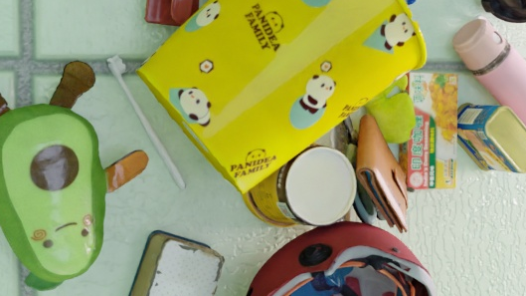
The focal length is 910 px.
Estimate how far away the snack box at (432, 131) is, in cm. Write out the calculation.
Opposite edges: (431, 73), (427, 189)
Actual size ≈ 15.6 cm
Size in the image = sqrt((431 - 427)^2 + (189 - 73)^2) = 116 px
Distance from the camera = focal length * actual size / size in the image = 910 * 15.6 / 116 = 122.4 cm
